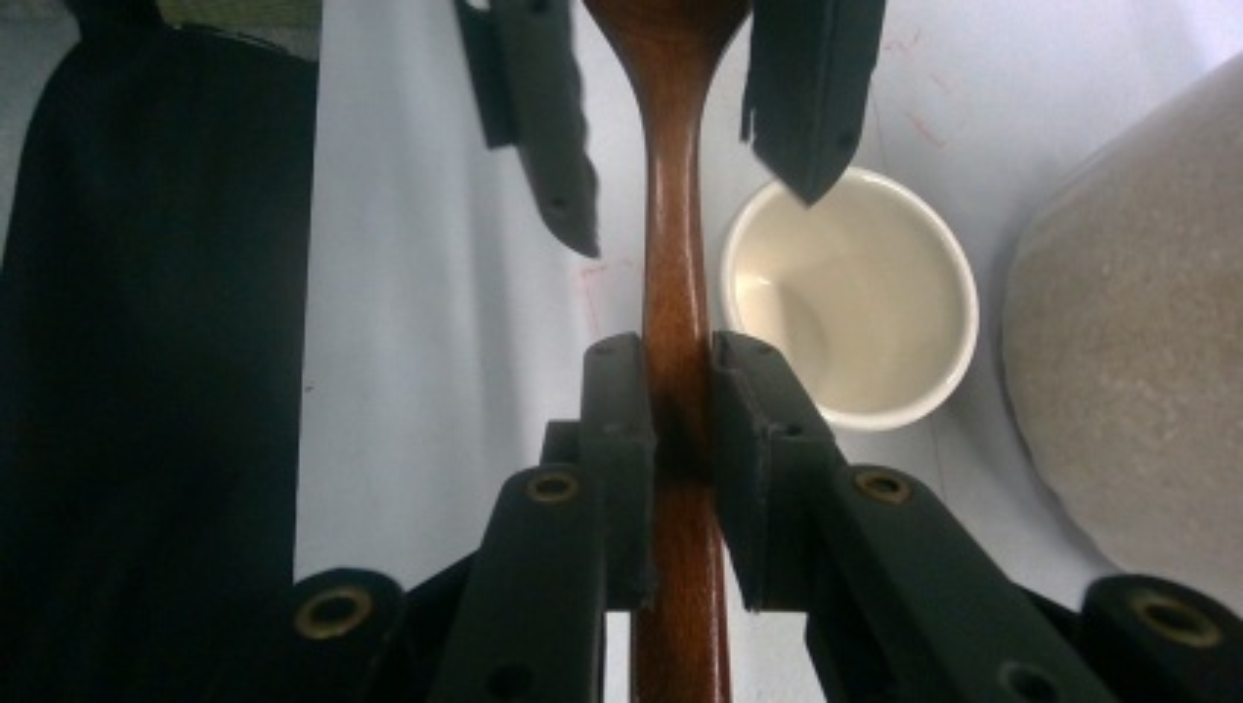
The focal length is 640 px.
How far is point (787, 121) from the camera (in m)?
0.110
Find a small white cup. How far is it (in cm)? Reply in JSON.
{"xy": [848, 285], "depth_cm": 18.6}
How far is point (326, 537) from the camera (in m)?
0.179
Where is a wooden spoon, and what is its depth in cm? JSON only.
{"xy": [669, 36], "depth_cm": 9.0}
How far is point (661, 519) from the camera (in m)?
0.088
